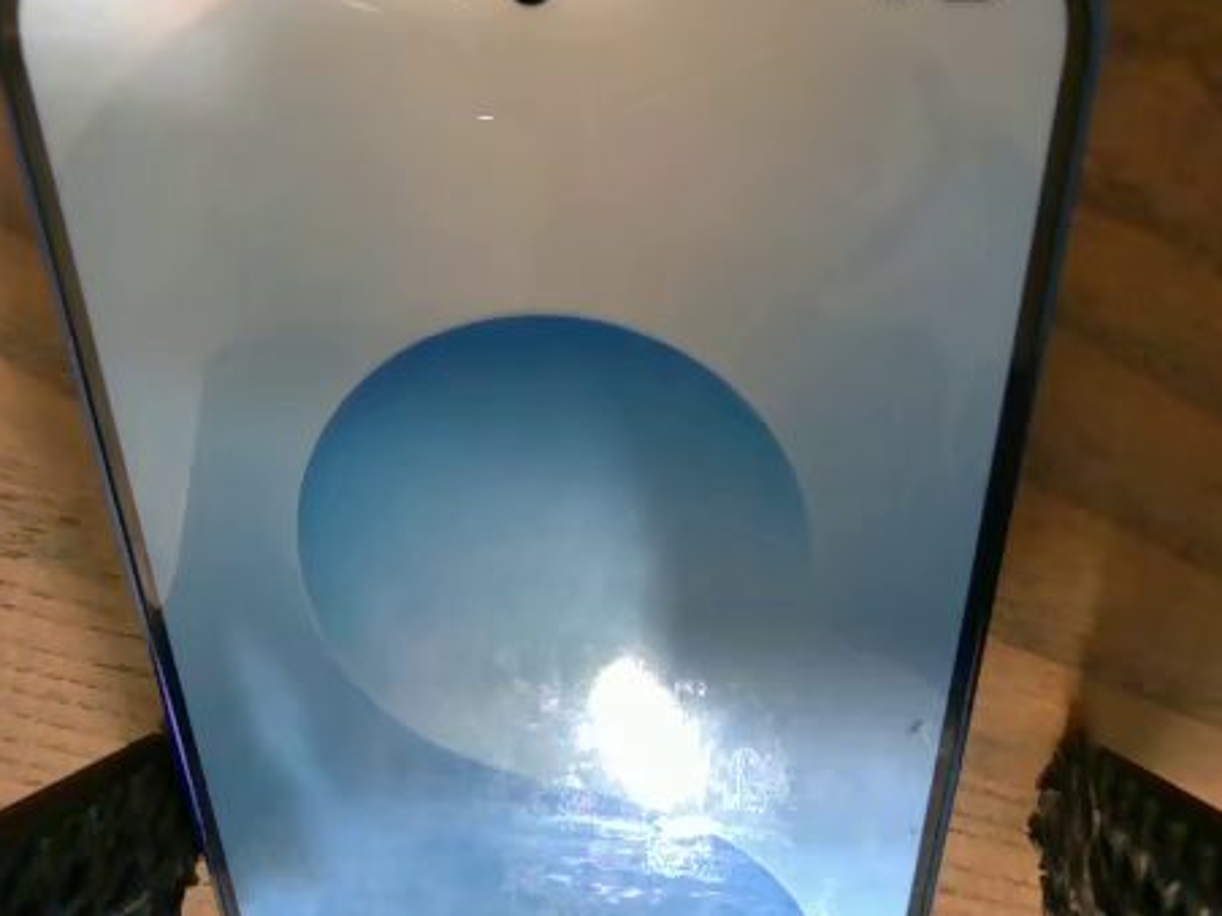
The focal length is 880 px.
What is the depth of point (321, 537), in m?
0.074
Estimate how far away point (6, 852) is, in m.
0.068
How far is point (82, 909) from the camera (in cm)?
7.9
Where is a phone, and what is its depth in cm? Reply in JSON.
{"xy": [554, 272], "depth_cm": 6.4}
